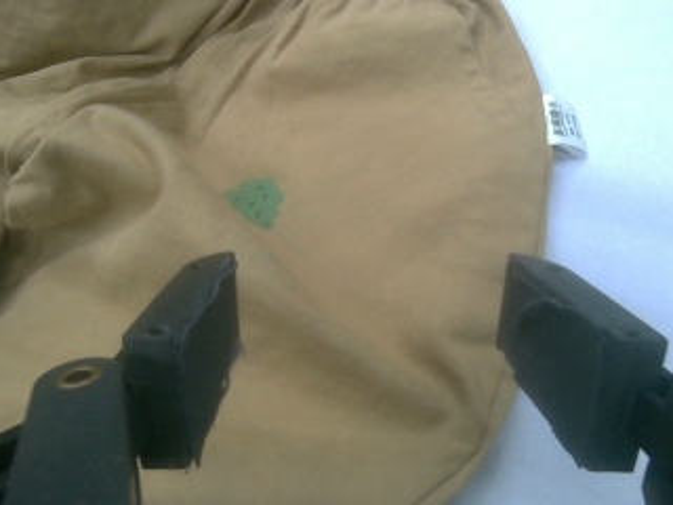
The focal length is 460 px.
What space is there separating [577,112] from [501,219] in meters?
0.066

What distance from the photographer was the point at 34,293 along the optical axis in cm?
17.9

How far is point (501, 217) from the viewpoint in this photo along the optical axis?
6.60 inches

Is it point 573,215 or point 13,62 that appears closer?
point 573,215

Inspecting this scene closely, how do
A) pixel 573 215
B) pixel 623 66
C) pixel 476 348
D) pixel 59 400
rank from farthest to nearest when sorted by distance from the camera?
pixel 623 66, pixel 573 215, pixel 476 348, pixel 59 400

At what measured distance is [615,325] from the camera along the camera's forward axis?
71 millimetres

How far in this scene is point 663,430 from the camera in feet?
0.216

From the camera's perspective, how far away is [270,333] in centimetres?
15.0

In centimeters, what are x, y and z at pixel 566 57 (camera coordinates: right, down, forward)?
(10.3, -8.7, 20.6)

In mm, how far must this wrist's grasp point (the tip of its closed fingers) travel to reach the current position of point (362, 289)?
52

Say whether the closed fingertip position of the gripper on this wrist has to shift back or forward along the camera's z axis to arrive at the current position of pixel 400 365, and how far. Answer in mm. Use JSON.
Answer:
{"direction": "forward", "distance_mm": 27}

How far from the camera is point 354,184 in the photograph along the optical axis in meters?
0.187

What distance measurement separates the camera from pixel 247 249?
0.539ft

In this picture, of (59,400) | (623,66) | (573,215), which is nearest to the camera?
(59,400)

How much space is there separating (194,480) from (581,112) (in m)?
0.198

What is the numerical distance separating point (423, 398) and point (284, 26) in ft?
0.628

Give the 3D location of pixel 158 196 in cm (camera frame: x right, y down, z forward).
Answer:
(-6.8, -2.1, 17.3)

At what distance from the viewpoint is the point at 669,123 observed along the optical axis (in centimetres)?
18.1

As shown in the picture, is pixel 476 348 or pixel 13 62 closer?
pixel 476 348

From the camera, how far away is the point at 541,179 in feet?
0.570

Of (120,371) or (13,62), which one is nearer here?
(120,371)

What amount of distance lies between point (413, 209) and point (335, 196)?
0.032 metres

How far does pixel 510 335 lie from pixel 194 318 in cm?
6.4

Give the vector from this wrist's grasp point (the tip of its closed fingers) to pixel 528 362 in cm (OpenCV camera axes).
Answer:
(3.1, 1.5, -2.3)

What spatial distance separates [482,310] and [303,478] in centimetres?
7.3

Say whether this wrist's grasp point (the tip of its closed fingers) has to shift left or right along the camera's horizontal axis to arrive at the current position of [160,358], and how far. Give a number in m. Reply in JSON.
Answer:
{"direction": "left", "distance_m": 0.032}

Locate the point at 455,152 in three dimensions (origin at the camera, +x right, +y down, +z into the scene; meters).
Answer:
(0.048, -0.041, 0.187)
